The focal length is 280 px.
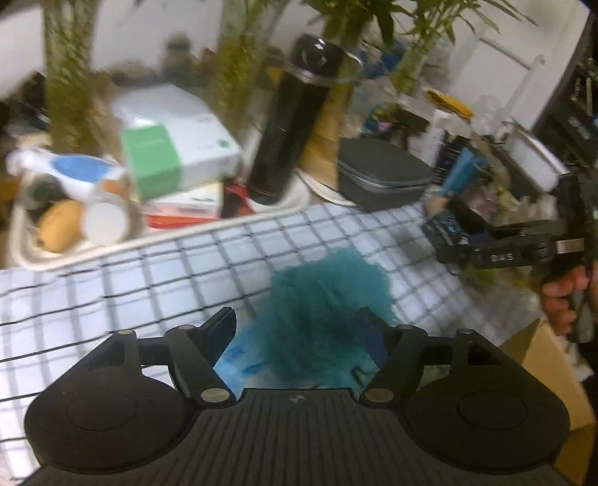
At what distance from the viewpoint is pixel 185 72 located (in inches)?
22.83

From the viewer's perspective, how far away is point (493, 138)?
601mm

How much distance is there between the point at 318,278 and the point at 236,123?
0.320m

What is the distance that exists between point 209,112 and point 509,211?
2.190 ft

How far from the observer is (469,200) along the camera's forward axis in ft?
1.908

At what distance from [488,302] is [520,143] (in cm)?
49.5

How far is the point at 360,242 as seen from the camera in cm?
41.8

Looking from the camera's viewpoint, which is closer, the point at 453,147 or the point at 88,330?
the point at 88,330

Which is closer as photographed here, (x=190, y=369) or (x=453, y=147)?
(x=190, y=369)

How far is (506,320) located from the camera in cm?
42.1

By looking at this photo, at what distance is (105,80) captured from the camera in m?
0.305

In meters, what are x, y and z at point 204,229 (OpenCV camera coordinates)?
(-0.114, -0.023, 0.326)

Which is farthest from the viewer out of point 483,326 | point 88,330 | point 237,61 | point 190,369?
point 483,326

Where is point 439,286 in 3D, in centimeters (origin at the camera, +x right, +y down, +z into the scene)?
(23.6, 6.4, 41.4)

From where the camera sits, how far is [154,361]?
0.263 ft

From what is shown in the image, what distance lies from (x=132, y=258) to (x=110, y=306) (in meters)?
0.064

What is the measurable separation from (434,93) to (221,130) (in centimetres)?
69.8

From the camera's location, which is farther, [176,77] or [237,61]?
[176,77]

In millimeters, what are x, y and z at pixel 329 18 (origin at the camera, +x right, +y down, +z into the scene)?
(66, -468, 416)

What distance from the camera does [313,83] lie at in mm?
273

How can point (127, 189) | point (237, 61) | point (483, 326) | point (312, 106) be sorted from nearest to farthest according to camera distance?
1. point (127, 189)
2. point (312, 106)
3. point (237, 61)
4. point (483, 326)

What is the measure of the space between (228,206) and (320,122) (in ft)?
0.596

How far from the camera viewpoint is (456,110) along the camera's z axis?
66.3 centimetres
